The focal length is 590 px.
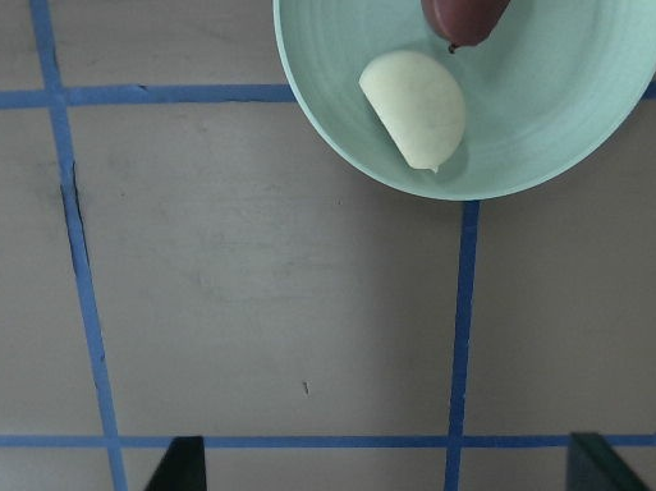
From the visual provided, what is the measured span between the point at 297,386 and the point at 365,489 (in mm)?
99

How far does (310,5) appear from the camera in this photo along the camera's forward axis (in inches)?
11.95

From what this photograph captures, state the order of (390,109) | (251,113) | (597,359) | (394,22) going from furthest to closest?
(597,359) > (251,113) > (394,22) > (390,109)

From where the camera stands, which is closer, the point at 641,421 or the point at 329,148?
the point at 329,148

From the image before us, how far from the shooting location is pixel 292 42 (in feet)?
0.985

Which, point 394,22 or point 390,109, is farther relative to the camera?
point 394,22

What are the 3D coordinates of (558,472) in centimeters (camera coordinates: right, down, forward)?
(16.4, 16.1, 42.0)

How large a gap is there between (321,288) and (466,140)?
12.7cm

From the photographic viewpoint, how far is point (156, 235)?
1.197 ft

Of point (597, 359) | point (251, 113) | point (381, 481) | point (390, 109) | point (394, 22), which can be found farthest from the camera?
point (381, 481)

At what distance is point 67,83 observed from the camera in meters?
0.333

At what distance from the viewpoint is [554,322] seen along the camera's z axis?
377 millimetres

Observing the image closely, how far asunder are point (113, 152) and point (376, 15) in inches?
6.67

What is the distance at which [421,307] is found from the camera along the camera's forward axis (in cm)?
37.7

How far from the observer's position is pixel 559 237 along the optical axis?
35.6 cm

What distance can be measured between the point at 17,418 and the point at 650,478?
0.449 metres

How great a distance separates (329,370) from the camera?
396mm

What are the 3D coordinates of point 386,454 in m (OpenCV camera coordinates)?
(0.042, 0.147, 0.419)

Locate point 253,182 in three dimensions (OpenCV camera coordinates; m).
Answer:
(-0.044, -0.038, 0.350)

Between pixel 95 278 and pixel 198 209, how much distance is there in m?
0.083

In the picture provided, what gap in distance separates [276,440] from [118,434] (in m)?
0.111

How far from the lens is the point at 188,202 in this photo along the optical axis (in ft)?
1.168

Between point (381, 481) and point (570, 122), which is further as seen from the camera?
point (381, 481)
